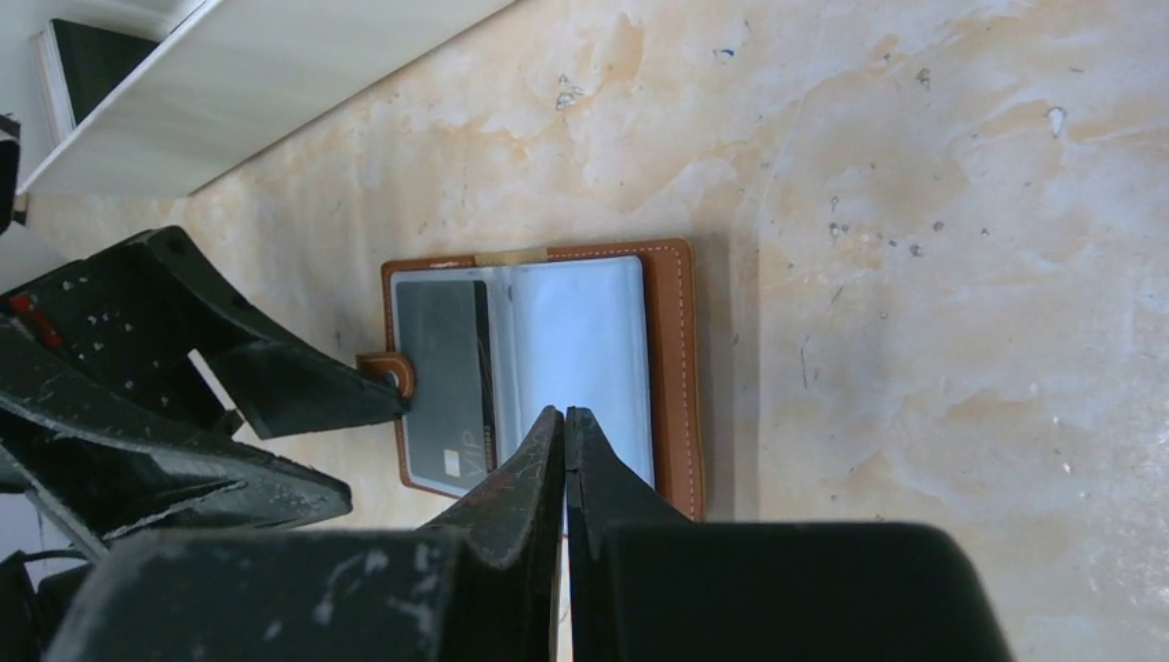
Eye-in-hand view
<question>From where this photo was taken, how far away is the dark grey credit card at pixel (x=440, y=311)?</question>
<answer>23.9 cm</answer>
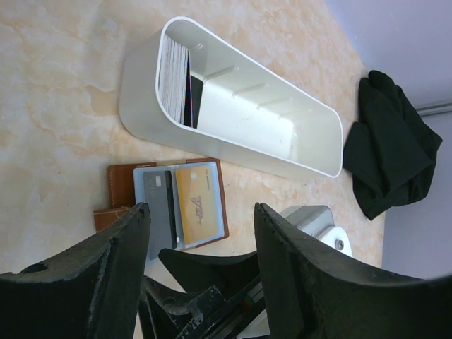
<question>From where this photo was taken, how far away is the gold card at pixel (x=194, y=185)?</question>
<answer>35.4 cm</answer>
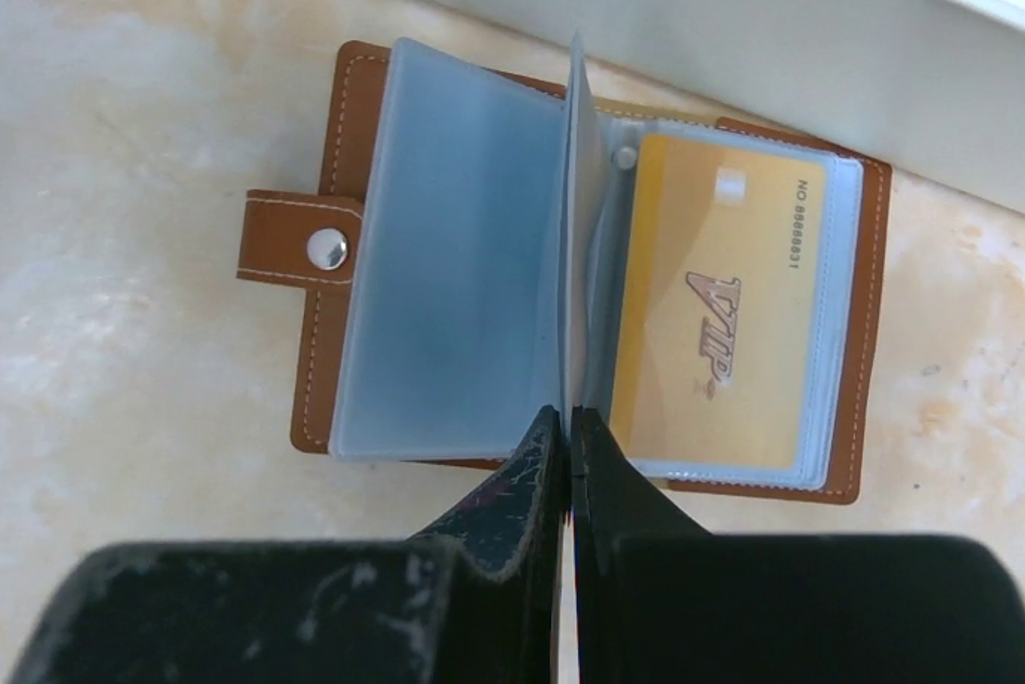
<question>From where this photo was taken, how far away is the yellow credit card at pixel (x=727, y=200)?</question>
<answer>16.3 cm</answer>
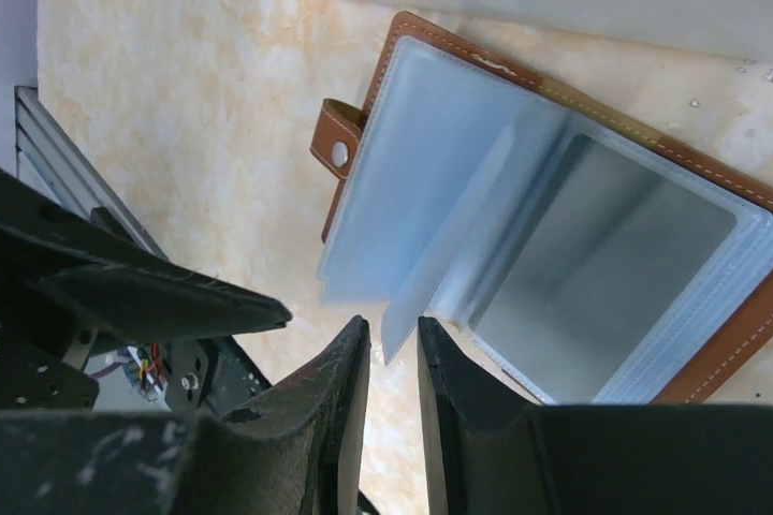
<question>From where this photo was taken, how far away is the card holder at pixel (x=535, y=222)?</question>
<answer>16.7 cm</answer>
